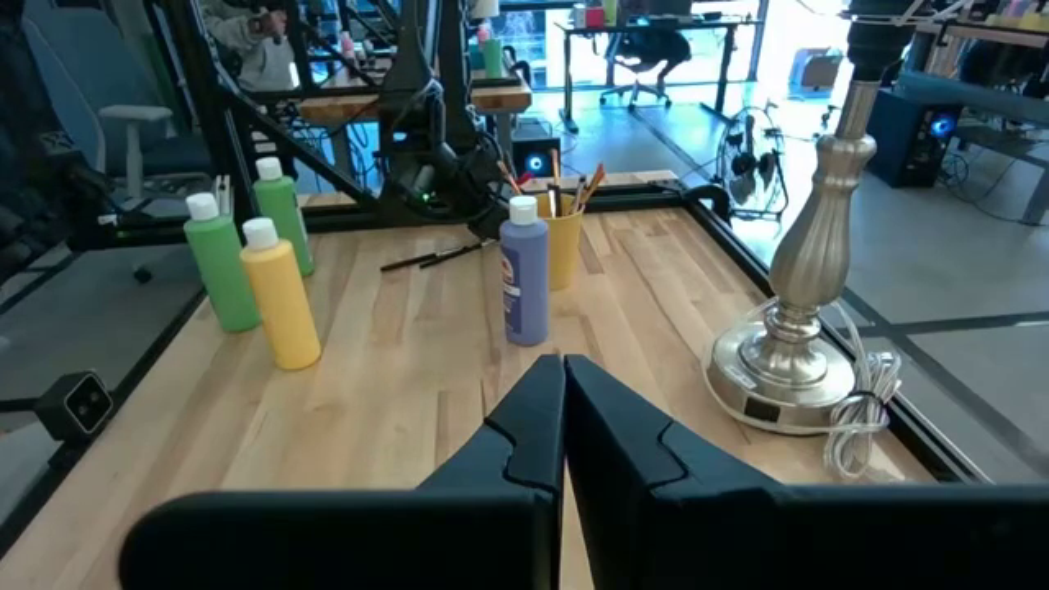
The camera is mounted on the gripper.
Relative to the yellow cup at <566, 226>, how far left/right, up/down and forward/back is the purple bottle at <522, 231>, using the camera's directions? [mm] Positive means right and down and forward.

[-53, 19, -113]

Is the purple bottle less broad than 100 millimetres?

Yep

